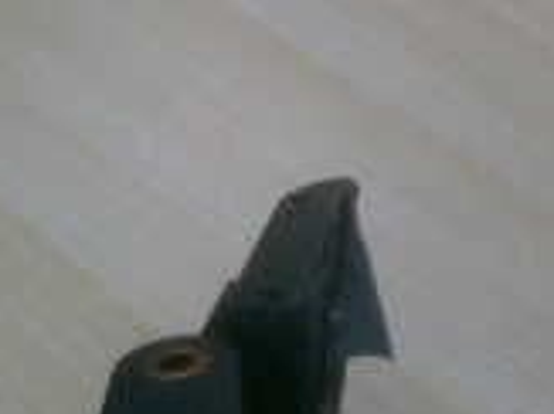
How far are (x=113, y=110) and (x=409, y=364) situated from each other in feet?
0.34

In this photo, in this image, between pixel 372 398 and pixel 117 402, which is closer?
pixel 117 402

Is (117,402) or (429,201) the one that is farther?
(429,201)

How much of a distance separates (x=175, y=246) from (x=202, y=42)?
60 mm

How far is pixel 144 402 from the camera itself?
0.222 feet

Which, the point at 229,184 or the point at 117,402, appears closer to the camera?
the point at 117,402

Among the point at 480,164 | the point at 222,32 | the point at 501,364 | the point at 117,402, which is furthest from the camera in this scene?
the point at 222,32

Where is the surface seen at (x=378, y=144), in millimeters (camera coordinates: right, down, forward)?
(27, -17, 193)

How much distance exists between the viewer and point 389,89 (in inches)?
7.84

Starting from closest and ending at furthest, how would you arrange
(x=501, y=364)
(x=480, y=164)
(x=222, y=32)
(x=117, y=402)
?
(x=117, y=402), (x=501, y=364), (x=480, y=164), (x=222, y=32)

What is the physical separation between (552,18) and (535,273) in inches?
3.06

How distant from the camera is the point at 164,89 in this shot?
0.21m

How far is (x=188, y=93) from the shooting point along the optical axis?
20.7 centimetres

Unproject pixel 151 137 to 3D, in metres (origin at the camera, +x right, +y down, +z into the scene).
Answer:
(-0.032, -0.018, 0.203)

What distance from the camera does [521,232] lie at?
179 mm

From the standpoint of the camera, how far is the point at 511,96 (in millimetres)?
194

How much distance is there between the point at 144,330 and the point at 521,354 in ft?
0.29

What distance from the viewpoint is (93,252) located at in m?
0.19

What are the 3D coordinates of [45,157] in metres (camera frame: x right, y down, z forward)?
(-0.058, -0.013, 0.205)

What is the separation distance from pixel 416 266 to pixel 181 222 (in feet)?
0.20

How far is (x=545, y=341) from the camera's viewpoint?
168 mm

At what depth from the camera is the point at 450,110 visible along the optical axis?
19.5cm

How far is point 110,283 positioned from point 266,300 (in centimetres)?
11.9
